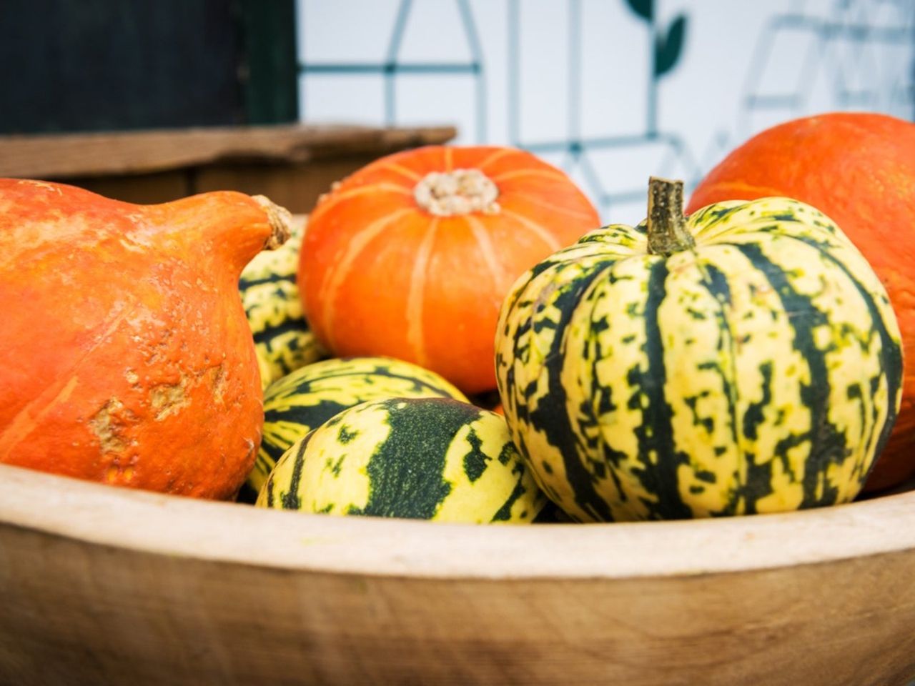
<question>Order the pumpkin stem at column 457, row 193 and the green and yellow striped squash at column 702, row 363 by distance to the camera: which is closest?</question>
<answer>The green and yellow striped squash</answer>
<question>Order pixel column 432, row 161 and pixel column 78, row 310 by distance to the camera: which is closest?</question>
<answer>Pixel column 78, row 310</answer>
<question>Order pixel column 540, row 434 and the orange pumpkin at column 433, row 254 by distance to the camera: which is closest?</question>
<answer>Pixel column 540, row 434</answer>
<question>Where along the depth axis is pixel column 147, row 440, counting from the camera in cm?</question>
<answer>Approximately 46.6 centimetres</answer>
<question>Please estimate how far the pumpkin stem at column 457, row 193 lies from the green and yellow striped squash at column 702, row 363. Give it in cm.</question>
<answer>Approximately 24.4 centimetres</answer>
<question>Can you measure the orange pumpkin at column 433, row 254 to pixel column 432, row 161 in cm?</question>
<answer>Approximately 7.1 centimetres</answer>
